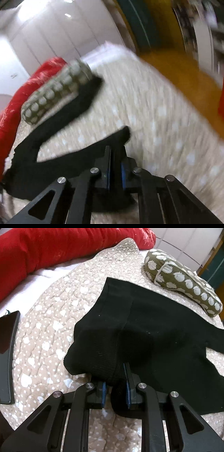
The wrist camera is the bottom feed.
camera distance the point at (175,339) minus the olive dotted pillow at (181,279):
-7 centimeters.
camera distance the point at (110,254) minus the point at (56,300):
15 centimeters.
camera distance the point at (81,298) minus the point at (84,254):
-9 centimeters.
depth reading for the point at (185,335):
20 centimeters.
